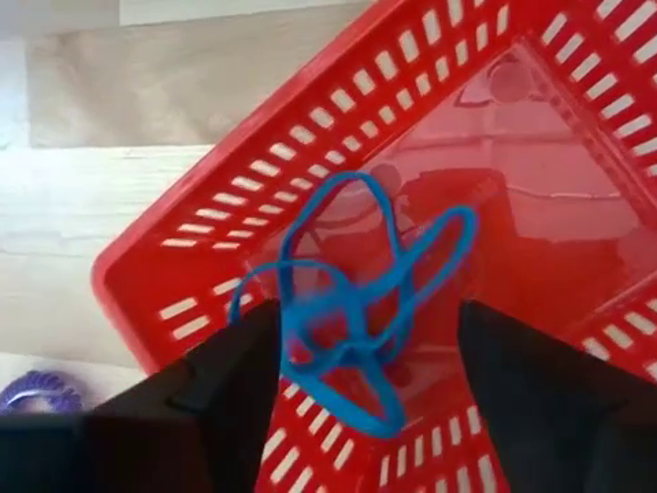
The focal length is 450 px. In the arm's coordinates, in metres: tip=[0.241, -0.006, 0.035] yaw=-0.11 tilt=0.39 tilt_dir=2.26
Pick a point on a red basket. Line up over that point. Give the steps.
Red basket: at (609, 260)
Where the gripper would land: (400, 286)
Offset right in the picture ≈ 0.064 m
Offset up in the picture ≈ 0.011 m
Picture right, in the arm's axes = (cos(yaw), sin(yaw)) = (cos(-0.11), sin(-0.11)) = (0.994, -0.110)
Picture up, in the arm's axes = (-sin(yaw), cos(yaw)) = (0.110, 0.994)
Move = offset right × picture right + offset up × picture up = 0.064 × (0.994, -0.110) + 0.011 × (0.110, 0.994) = (0.065, 0.004) m
New position = tip + move = (0.241, -0.006) + (0.065, 0.004) = (0.306, -0.002) m
Length of the move = √(0.065² + 0.004²) = 0.065 m
Lined up already (within 0.02 m)? 0.065 ≥ 0.02, so no
